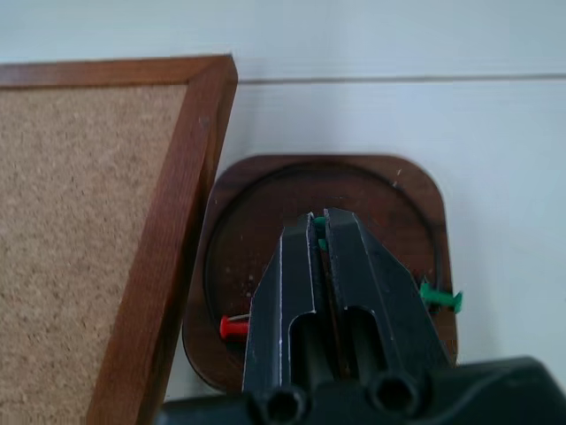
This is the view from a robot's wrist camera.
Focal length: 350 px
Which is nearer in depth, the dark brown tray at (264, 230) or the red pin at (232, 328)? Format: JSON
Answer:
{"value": "red pin"}
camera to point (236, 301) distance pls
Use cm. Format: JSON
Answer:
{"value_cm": 12.6}
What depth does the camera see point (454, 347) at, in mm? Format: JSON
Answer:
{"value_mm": 111}
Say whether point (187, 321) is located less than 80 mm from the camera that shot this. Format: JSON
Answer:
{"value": false}
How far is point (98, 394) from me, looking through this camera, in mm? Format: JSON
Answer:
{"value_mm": 108}
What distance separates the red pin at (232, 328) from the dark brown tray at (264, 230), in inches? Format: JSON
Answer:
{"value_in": 1.6}
